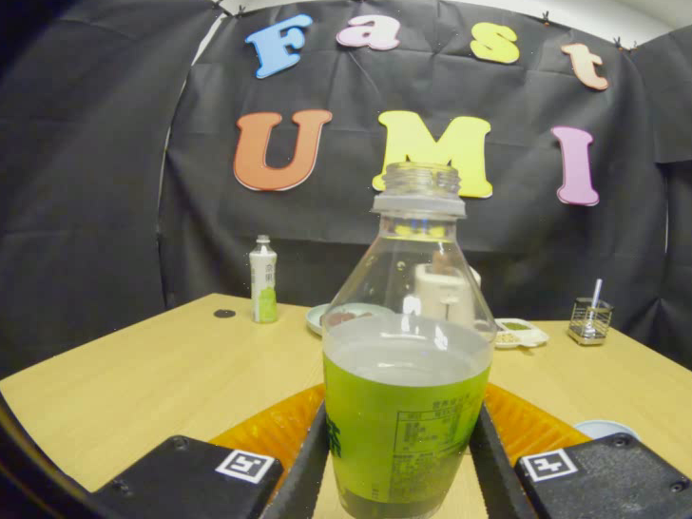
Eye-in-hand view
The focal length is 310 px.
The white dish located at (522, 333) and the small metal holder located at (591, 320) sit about 17.1cm from each other.
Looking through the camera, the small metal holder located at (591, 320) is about 49.8cm away.
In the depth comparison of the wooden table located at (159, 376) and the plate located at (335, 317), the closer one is the plate.
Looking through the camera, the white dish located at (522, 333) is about 56.6cm away.
